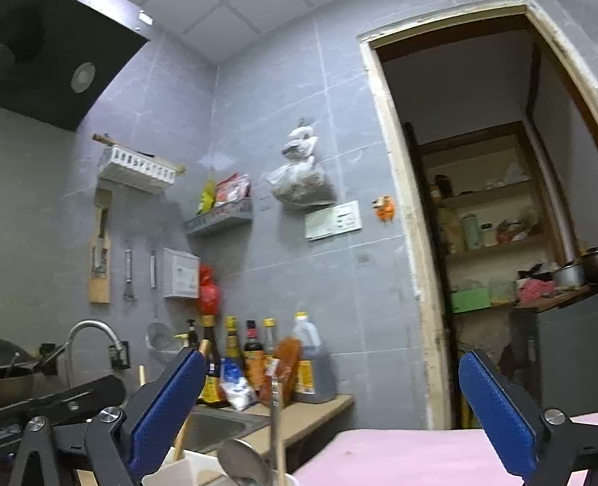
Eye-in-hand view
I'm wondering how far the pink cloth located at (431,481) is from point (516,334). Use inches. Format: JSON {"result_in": 47.6}
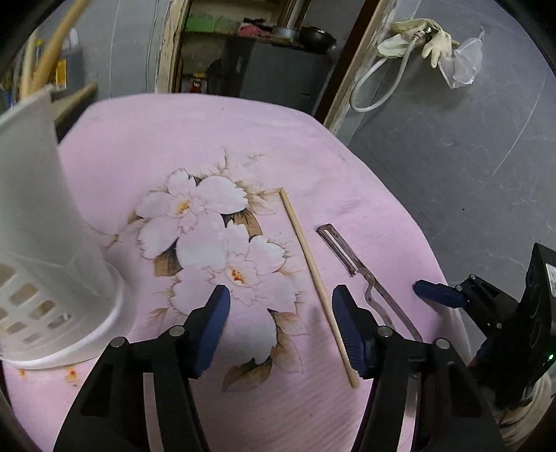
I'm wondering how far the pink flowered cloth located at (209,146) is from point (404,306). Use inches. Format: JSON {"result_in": 10.4}
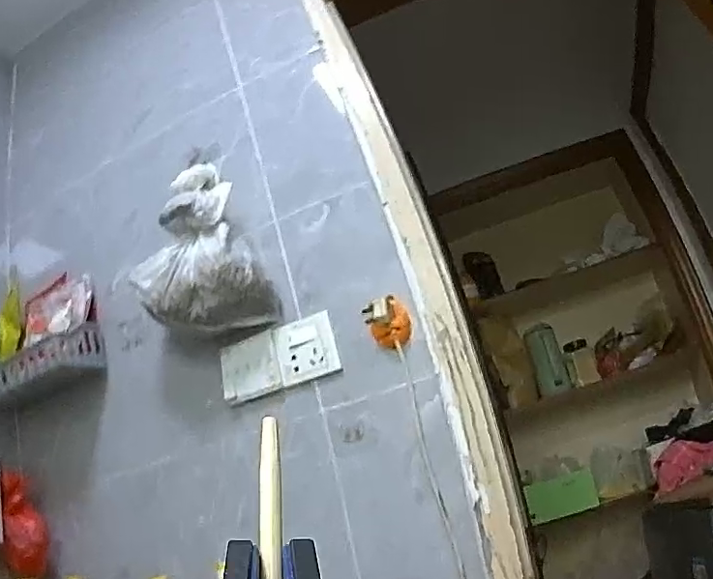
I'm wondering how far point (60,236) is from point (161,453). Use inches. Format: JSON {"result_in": 19.6}
